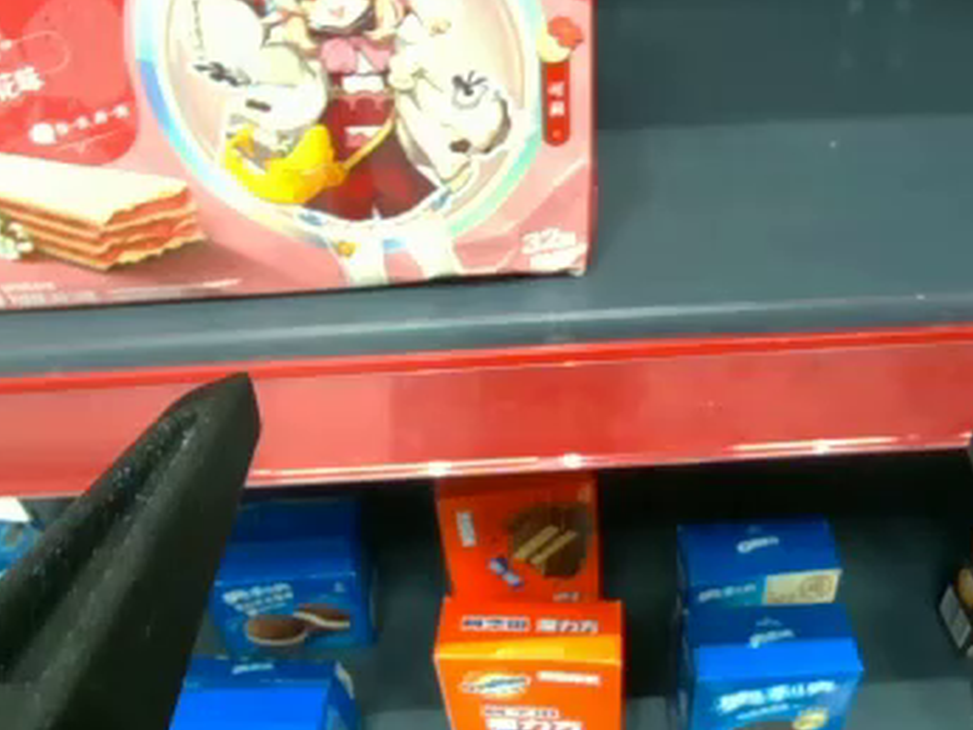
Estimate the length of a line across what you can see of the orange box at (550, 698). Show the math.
Real span: about 10.0 cm
Opposite edges: (443, 697), (620, 700)
Span in the image = sqrt((620 - 443)^2 + (700 - 697)^2) = 177 px
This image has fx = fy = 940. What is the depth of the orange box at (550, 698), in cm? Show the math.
Distance from the camera = focal length * real span / span in the image = 940 * 10.0 / 177 = 53.1 cm
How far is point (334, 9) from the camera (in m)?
0.24
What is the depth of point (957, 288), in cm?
30.0
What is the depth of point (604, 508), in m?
0.76
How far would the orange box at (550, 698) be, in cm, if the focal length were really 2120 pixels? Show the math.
Distance from the camera = focal length * real span / span in the image = 2120 * 10.0 / 177 = 119.8 cm
